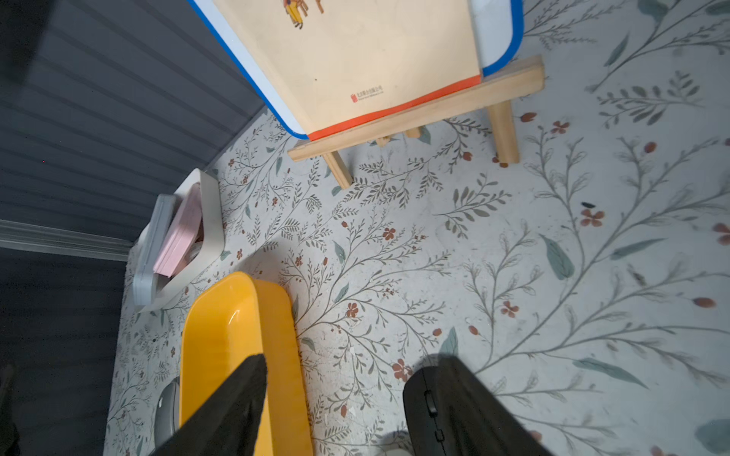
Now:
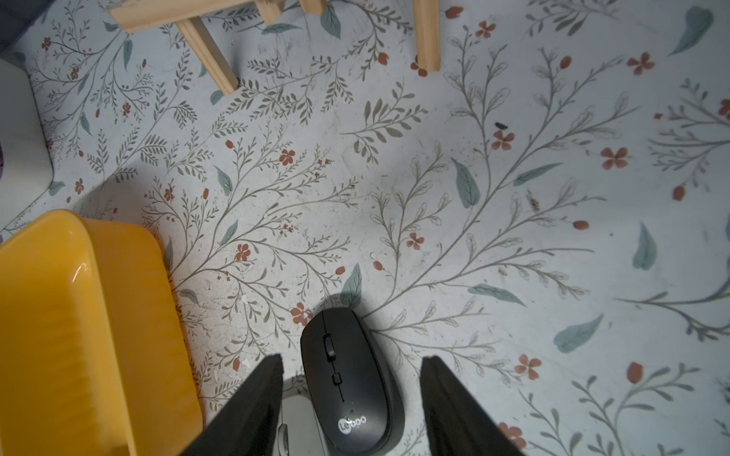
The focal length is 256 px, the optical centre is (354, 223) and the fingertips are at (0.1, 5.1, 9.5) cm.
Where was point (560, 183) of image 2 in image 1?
[667, 258]
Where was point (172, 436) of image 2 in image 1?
out of view
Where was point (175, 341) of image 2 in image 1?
[297, 382]
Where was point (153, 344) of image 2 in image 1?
[285, 380]
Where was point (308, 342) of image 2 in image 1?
[410, 397]
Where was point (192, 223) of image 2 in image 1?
[314, 284]
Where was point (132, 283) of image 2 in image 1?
[275, 328]
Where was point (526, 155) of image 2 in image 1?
[620, 231]
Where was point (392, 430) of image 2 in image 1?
out of view
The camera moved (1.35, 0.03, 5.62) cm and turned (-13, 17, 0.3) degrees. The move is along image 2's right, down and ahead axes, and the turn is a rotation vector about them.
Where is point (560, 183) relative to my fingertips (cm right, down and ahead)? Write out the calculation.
Match in image 1: (667, 258)
Lens distortion: small
Without the rotation = (667, 258) rotated by (13, -17, -0.3) degrees = (524, 197)
Shift in x = 524 − 560 = -36 px
Pixels from centre = 524 − 354 = 170 px
Depth = (focal length × move right − pixels from centre × move ahead) ÷ shift = (256 × 1.35 − 170 × 5.62) ÷ (-36) = (345.6 − 955.4) ÷ (-36) = -609.8 ÷ (-36) = 16.9 cm
Right of the camera ≈ 13.7 cm
Down from the camera ≈ -2.5 cm
Offset = (right, down, depth) − fingertips = (13.7, -2.5, 16.9) − (0.1, 5.1, 9.5) = (13.6, -7.6, 7.4) cm
Would closing now pinch that exact spot? no
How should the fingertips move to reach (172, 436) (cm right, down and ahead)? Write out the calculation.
Match in image 1: out of view, so can't triangulate
Depth by eye ≈ 20.3 cm
Right of the camera ≈ -14.4 cm
Down from the camera ≈ 15.8 cm
Offset = (right, down, depth) − fingertips = (-14.4, 15.8, 20.3) − (0.1, 5.1, 9.5) = (-14.5, 10.7, 10.8) cm
Would closing now pinch that exact spot? no
